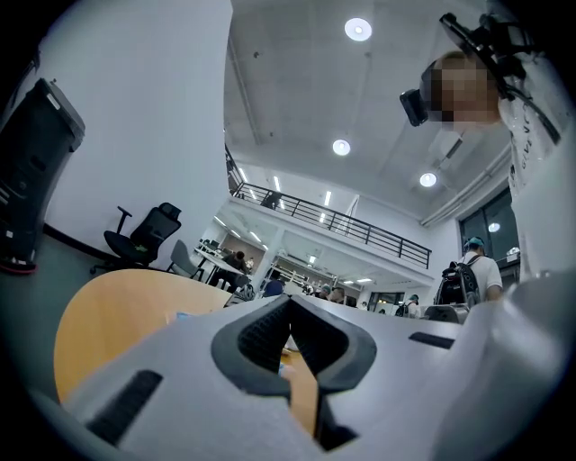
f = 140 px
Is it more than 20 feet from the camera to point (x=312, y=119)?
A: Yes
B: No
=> B
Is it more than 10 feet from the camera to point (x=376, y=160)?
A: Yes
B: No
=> A
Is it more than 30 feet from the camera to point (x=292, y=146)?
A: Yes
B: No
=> B
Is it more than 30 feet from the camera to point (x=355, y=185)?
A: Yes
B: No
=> B
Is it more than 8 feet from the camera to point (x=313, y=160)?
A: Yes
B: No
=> A
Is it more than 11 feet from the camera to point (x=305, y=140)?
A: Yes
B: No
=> A
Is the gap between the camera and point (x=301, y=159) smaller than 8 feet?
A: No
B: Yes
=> A
